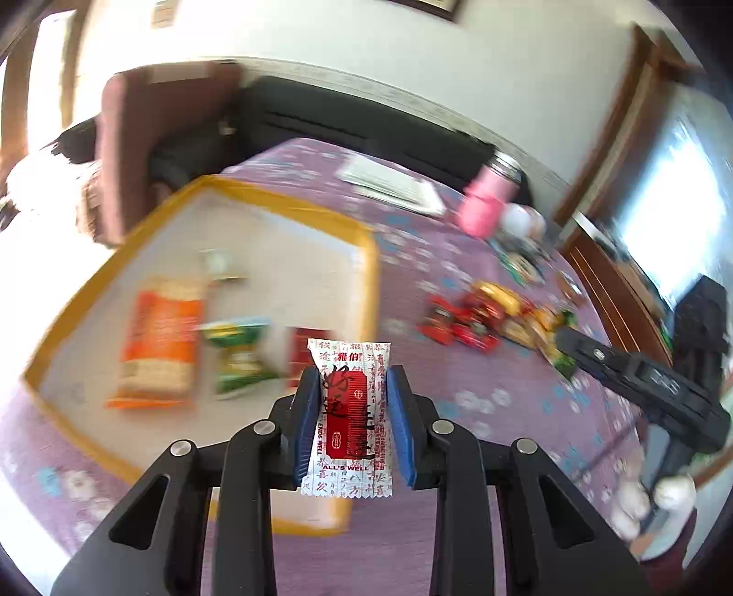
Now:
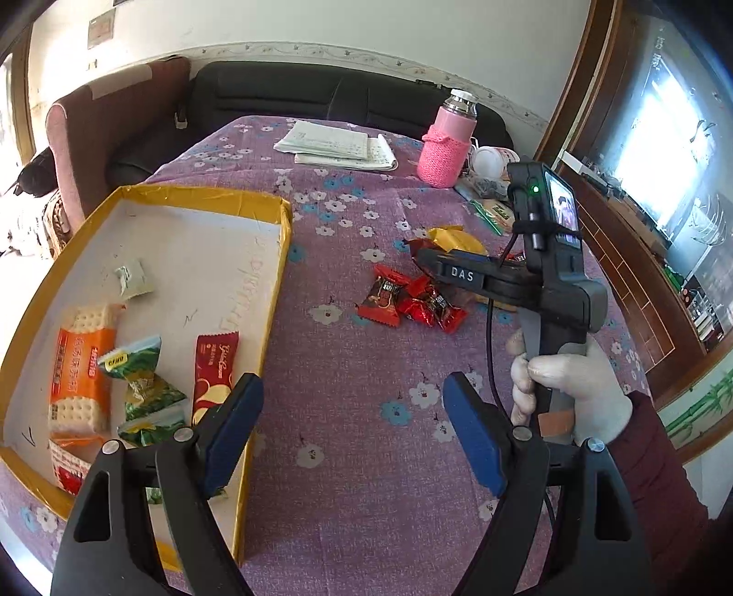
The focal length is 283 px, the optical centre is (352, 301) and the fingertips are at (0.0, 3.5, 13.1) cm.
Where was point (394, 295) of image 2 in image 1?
[446, 321]
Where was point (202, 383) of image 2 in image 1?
[296, 365]
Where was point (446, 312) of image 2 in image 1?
[483, 340]
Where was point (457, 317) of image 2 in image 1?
[491, 345]
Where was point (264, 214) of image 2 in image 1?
[343, 234]
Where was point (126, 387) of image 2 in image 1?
[214, 359]
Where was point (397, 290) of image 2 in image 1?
[449, 317]
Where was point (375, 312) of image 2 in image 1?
[431, 332]
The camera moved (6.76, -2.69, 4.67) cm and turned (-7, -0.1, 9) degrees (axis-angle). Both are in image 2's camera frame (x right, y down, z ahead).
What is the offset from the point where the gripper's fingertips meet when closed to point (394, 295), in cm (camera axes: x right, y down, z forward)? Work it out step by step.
In image 1: (446, 321)
Lens distortion: too large to triangulate
Depth by eye ≈ 25.5 cm
Right of the camera = (x - centre x) × depth / focal length = (394 - 352) × 25.5 / 283 = 3.8 cm
Down from the camera = (y - centre y) × depth / focal length = (295 - 301) × 25.5 / 283 = -0.5 cm
From the fingertips = (right, down, depth) - fingertips = (3.8, -0.5, 25.5) - (0.0, 3.5, 13.1) = (3.8, -4.0, 12.4) cm
Between the fingers? no
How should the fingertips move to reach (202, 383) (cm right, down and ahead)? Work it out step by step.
In image 1: (296, 365)
Lens distortion: too large to triangulate
Depth by eye ≈ 16.7 cm
Right of the camera ≈ -10.2 cm
Down from the camera ≈ 5.6 cm
From the fingertips = (right, down, depth) - fingertips = (-10.2, 5.6, 16.7) - (0.0, 3.5, 13.1) = (-10.2, 2.1, 3.6) cm
Between the fingers? no
